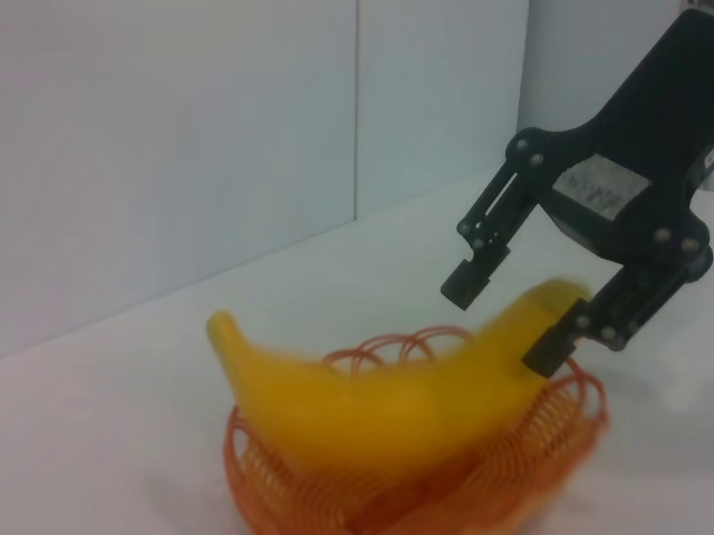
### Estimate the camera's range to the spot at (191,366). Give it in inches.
15.9 in

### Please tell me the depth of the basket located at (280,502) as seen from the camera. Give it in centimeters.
26.8 cm

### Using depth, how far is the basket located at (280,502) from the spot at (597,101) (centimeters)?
74.8 cm

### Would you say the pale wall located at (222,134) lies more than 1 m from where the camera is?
Nope

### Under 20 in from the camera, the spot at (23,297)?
Yep

